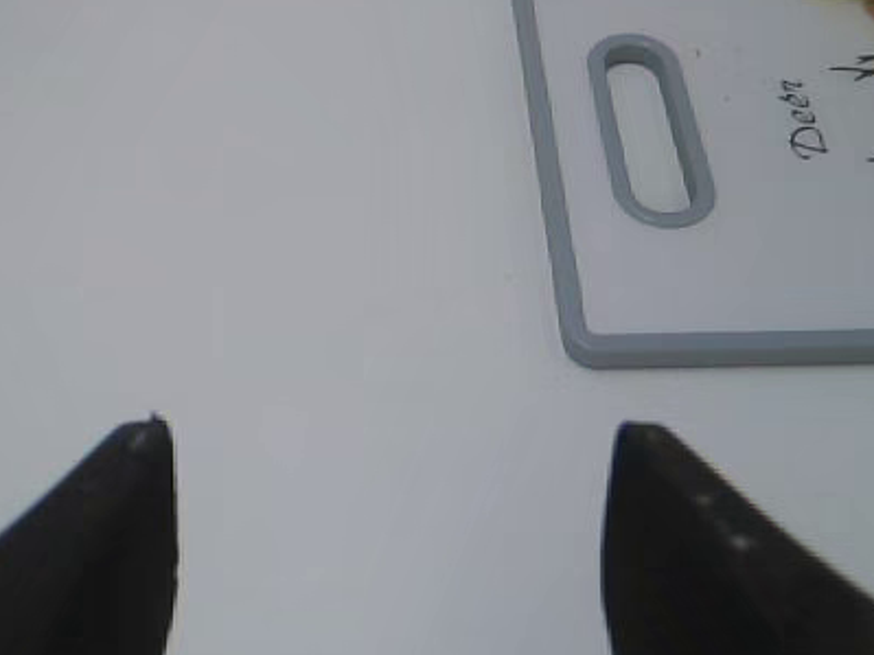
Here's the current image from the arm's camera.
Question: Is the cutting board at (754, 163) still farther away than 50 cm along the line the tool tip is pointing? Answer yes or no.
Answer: No

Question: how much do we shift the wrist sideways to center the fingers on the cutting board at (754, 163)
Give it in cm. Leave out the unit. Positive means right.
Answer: +15.3

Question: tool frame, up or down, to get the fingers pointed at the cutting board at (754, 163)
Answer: down

